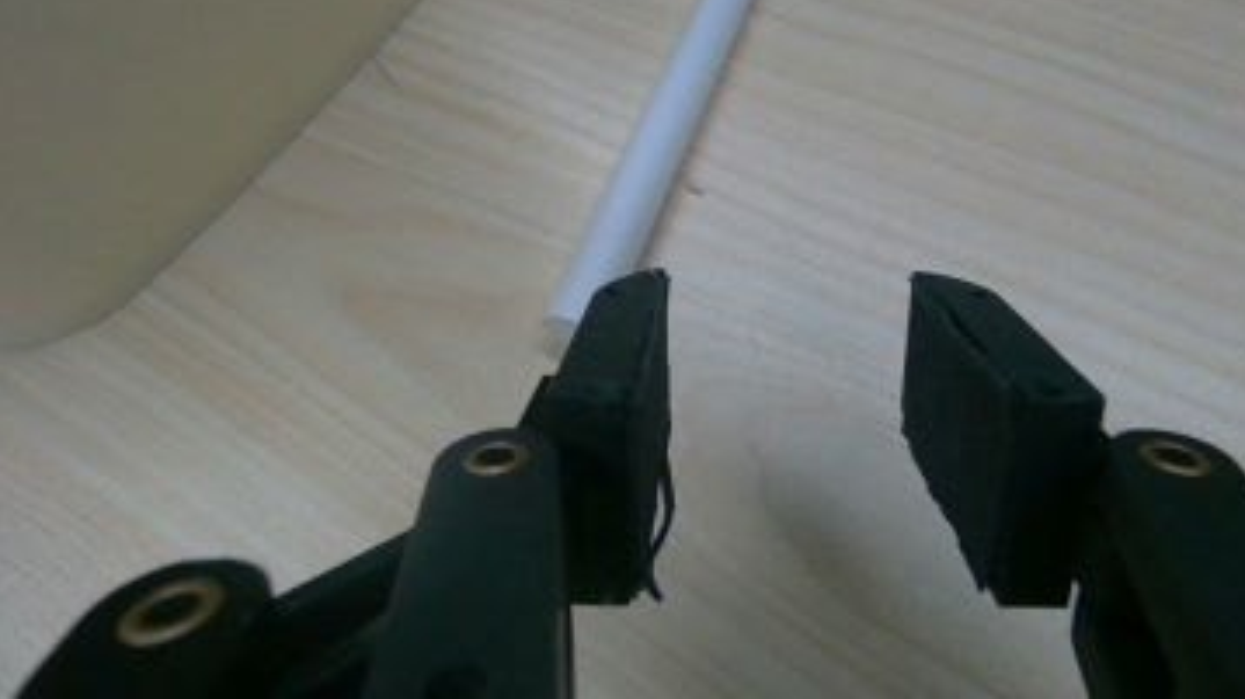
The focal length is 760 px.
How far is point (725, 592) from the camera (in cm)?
12.6
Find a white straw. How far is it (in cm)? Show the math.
Position in the image: (683, 116)
Endpoints: (650, 95), (701, 117)
Span in the image = sqrt((701 - 650)^2 + (117 - 95)^2) = 56 px
Actual span ≈ 1.3 cm
Depth = focal length * actual span / span in the image = 760 * 1.3 / 56 = 17.6 cm
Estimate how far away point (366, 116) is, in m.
0.180
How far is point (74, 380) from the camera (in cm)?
14.8
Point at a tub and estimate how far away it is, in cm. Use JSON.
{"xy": [158, 74], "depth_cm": 14.2}
